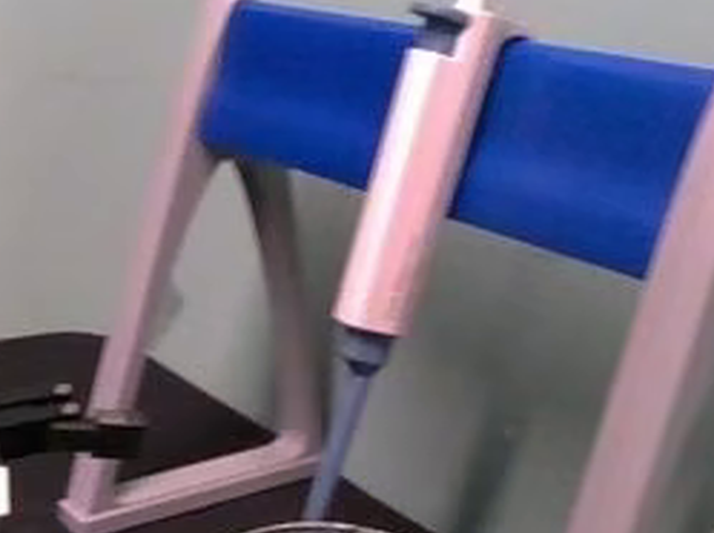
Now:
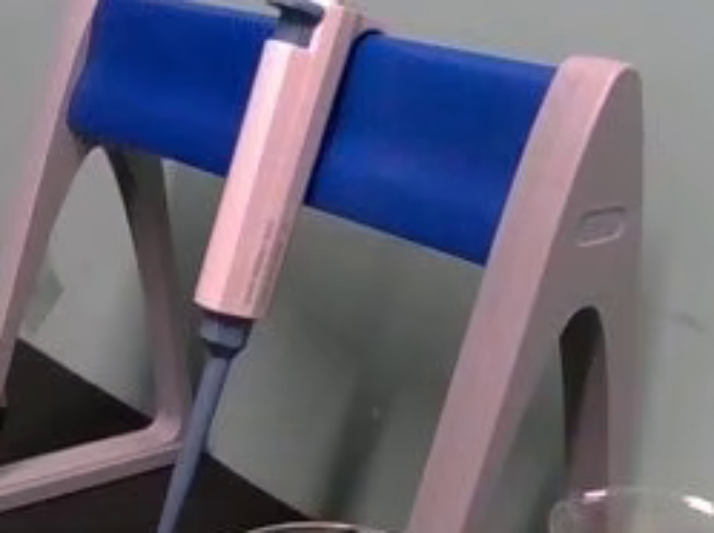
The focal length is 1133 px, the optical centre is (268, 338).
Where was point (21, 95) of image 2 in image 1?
[143, 110]
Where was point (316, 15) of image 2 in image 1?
[461, 23]
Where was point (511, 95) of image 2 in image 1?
[672, 102]
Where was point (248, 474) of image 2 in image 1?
[377, 492]
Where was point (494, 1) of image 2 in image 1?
[641, 3]
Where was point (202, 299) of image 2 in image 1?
[342, 315]
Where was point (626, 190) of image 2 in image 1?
out of view
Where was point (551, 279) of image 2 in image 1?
out of view
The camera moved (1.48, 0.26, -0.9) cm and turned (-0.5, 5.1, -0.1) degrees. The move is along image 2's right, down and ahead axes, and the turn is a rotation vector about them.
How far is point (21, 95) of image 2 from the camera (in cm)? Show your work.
Same point in image 1: (143, 110)
Lens distortion: small
With the camera's turn undone = (143, 110) rotated by (0.5, -5.1, 0.1) degrees = (40, 96)
Parallax in x = 40 - 21 = 19 px
Pixels from centre = 40 - 268 = -228 px
Depth = (focal length * move right - pixels from centre * move ahead) / parallax = (1133 * 1.48 - (-228) * (-0.9)) / 19 = (1676.84 - 205.2) / 19 = 1471.64 / 19 = 77.5 cm
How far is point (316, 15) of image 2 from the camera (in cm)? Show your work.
Same point in image 1: (461, 23)
Lens distortion: small
With the camera's turn undone = (461, 23) rotated by (0.5, -5.1, 0.1) degrees = (359, 16)
Parallax in x = 359 - 316 = 43 px
Pixels from centre = 359 - 268 = 91 px
Depth = (focal length * move right - pixels from centre * move ahead) / parallax = (1133 * 1.48 - 91 * (-0.9)) / 43 = (1676.84 - (-81.9)) / 43 = 1758.74 / 43 = 40.9 cm
